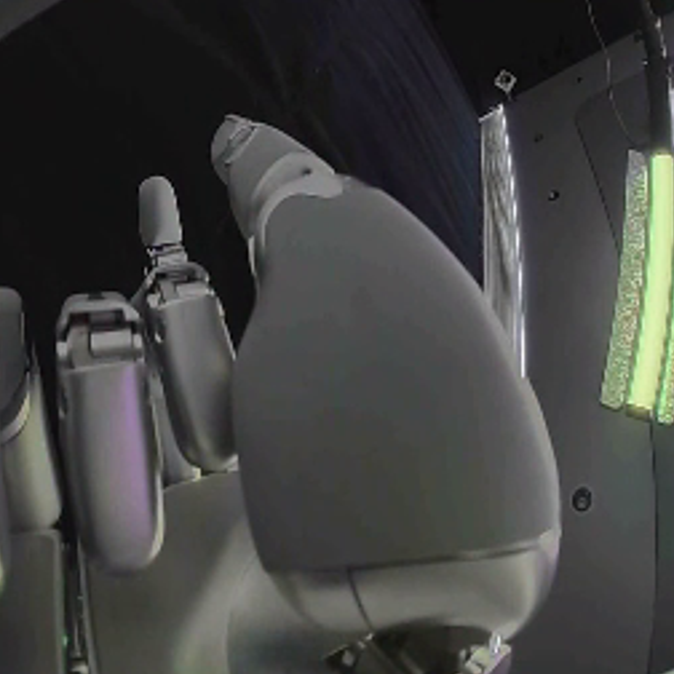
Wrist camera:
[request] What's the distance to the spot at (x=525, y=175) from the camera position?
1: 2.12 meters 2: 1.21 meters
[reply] 1: 2.12 meters
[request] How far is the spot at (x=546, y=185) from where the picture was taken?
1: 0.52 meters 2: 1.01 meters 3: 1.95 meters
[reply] 3: 1.95 meters
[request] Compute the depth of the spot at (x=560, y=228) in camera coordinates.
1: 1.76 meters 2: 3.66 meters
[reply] 1: 1.76 meters
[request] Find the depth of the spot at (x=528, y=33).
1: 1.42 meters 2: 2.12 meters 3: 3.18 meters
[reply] 2: 2.12 meters
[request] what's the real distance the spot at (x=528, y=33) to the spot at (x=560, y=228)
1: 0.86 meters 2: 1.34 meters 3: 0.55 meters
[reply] 2: 1.34 meters
